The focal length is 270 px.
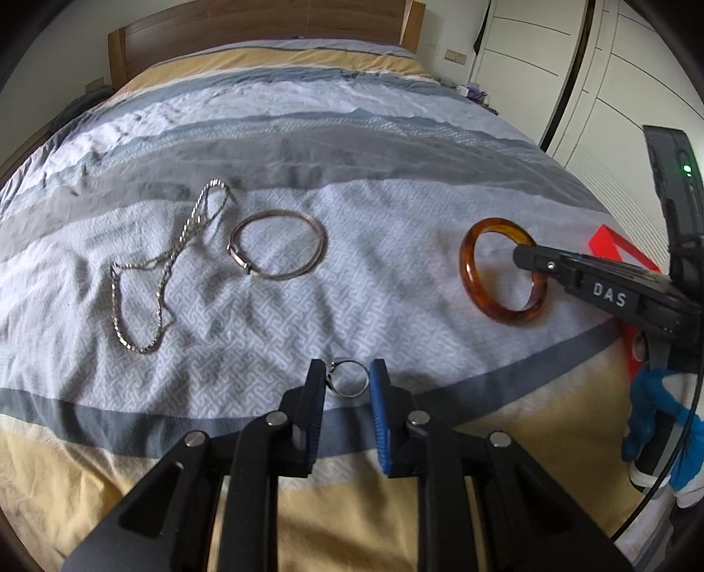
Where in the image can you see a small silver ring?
(350,379)

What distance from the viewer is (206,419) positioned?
10.7 cm

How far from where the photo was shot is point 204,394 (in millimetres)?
114

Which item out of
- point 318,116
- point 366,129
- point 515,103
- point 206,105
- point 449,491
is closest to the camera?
point 449,491

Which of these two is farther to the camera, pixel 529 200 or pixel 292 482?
pixel 529 200

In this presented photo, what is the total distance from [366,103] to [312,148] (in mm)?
275

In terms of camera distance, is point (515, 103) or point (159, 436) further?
point (515, 103)

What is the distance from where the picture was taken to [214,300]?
14.6 centimetres

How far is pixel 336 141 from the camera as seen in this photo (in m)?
0.279

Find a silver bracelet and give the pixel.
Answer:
(278,244)

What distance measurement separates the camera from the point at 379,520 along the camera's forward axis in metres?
0.092

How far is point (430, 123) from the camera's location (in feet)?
1.276

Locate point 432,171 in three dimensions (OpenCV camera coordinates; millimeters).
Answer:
(89, -131, 255)

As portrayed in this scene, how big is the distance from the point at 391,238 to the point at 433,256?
0.106 ft

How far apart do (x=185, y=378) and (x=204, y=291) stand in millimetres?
55

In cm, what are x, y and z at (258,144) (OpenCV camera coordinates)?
(-10.4, -17.5, 26.4)

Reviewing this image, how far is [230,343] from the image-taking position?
0.133 metres

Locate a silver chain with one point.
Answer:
(163, 273)

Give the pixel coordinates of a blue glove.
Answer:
[643,402]

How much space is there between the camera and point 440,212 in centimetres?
21.2

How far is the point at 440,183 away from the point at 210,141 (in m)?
0.278
